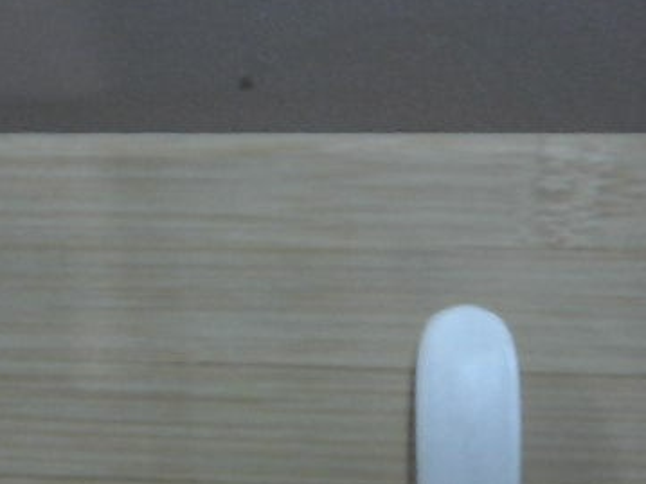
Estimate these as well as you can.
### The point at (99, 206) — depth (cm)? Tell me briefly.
About 15.2 centimetres from the camera.

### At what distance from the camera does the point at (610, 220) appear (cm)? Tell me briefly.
Maybe 14.2 centimetres.

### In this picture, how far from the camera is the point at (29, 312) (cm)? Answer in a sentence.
The point at (29, 312) sits about 15.6 centimetres away.

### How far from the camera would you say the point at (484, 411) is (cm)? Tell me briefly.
Approximately 13.7 centimetres.

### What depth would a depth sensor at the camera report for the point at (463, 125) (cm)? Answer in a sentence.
I'd say 15.8 centimetres.

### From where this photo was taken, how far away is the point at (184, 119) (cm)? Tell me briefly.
Looks like 16.4 centimetres.

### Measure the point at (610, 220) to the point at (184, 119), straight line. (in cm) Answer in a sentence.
I'd say 8.3 centimetres.

